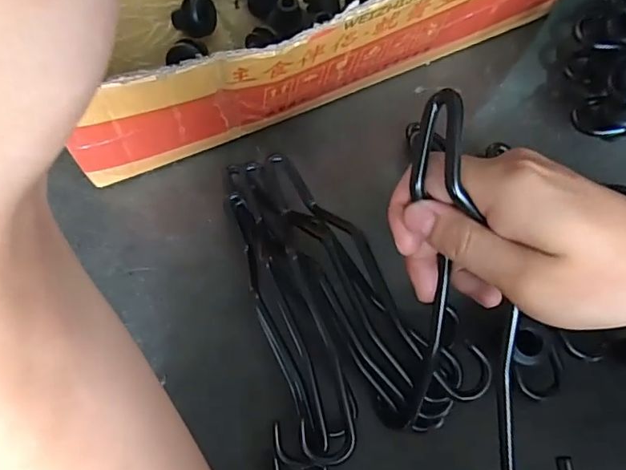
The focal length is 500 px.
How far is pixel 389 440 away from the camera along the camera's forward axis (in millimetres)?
320

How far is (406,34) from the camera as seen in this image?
36.7cm

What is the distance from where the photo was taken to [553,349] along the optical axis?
32.9 cm

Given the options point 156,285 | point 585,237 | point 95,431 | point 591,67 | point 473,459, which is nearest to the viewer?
point 95,431

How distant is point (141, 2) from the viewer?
426mm

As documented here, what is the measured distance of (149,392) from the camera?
15.7 cm

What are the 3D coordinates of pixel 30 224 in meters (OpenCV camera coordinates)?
(-0.056, -0.002, 0.094)

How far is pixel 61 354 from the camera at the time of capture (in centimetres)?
11.2

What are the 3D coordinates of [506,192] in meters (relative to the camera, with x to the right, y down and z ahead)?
(0.082, -0.018, 0.226)

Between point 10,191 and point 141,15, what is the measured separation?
0.397 m

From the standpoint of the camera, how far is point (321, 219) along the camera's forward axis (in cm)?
34.5

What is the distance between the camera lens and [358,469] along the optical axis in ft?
1.029

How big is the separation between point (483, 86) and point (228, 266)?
0.855 ft

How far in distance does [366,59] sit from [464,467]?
28.1 centimetres

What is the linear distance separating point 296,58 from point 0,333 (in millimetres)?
264

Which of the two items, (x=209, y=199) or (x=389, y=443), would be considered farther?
(x=209, y=199)

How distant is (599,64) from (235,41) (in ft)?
0.933

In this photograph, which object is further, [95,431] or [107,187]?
[107,187]

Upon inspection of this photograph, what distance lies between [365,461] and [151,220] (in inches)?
8.92

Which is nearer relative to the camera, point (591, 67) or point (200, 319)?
point (200, 319)

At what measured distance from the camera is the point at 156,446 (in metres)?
0.158

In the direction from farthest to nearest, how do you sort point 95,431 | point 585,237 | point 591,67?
point 591,67, point 585,237, point 95,431

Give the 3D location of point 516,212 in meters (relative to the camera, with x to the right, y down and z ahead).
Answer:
(0.085, -0.009, 0.224)
